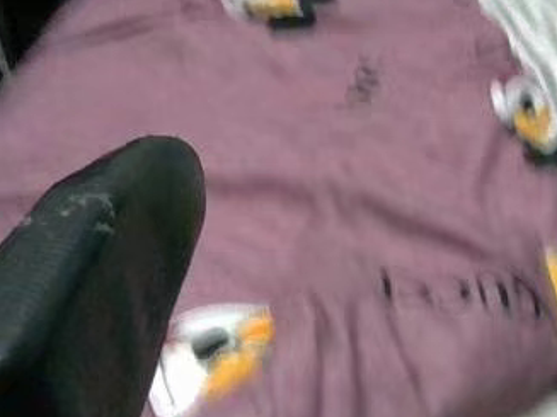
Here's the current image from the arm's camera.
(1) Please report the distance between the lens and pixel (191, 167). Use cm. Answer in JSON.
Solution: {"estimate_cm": 10.4}
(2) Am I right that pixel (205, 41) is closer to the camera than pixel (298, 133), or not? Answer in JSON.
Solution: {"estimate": false}
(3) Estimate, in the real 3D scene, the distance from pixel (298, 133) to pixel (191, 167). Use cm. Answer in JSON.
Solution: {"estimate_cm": 45.7}
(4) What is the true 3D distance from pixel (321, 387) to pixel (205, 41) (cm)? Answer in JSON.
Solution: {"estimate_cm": 47.0}
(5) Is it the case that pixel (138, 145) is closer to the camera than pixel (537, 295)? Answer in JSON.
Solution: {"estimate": true}
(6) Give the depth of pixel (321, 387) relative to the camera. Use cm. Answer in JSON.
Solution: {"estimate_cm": 31.2}
